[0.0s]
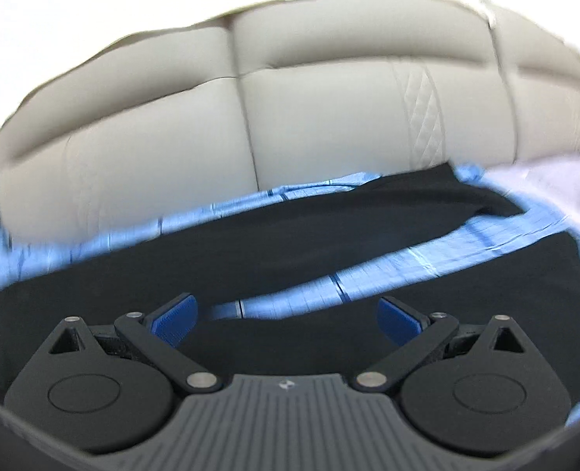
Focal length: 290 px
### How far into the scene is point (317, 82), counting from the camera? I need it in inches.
19.8

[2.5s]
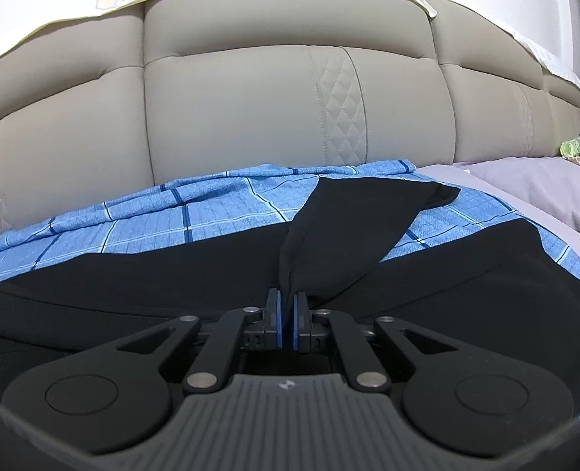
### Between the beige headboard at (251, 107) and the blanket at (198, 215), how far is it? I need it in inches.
8.7

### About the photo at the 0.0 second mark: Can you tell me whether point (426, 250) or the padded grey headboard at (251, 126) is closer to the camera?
point (426, 250)

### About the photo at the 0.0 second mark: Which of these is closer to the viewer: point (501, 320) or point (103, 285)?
point (501, 320)

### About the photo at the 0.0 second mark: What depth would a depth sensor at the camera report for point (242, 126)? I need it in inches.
20.8

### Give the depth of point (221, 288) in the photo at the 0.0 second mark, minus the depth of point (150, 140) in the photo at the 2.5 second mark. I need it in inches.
-4.6

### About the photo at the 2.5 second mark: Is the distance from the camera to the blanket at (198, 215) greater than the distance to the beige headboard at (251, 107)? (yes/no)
No.

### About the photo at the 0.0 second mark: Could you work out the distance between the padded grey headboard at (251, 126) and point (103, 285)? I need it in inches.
15.3

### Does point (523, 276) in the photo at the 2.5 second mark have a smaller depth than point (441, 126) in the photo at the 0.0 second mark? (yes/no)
Yes.

